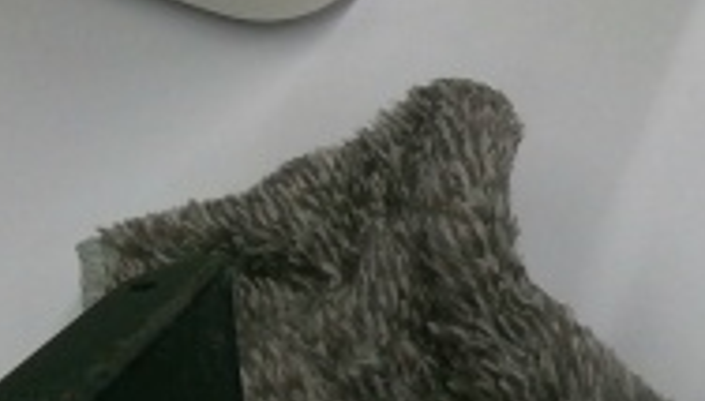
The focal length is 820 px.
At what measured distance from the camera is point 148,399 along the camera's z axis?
0.077 meters

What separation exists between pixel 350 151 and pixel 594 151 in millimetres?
77

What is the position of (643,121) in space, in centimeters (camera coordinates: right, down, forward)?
(8.3, -2.3, 22.4)

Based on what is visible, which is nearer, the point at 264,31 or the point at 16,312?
the point at 16,312

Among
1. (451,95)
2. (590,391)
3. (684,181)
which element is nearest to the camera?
(590,391)

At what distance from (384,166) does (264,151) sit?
0.063 metres

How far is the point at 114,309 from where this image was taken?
0.275 feet

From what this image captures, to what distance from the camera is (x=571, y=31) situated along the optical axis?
242 millimetres

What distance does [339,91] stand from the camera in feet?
0.781

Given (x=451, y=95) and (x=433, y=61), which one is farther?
(x=433, y=61)

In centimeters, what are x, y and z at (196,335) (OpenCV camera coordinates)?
(-1.5, 1.4, 8.6)

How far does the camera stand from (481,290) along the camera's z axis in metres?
0.124

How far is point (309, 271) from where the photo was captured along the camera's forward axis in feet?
0.547

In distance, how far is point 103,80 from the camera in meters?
0.247

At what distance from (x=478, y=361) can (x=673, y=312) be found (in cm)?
9.7

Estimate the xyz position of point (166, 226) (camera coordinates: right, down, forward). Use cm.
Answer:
(-3.8, 0.6, 18.4)

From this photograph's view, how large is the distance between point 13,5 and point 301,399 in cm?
18.7

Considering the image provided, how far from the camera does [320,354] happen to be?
0.430ft

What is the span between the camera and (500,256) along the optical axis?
127 mm

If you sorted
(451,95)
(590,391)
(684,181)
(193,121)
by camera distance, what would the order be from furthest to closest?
(193,121), (684,181), (451,95), (590,391)

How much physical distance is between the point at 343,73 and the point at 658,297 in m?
0.109

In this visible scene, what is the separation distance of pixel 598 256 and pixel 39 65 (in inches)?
6.50

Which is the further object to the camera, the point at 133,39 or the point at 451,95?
the point at 133,39
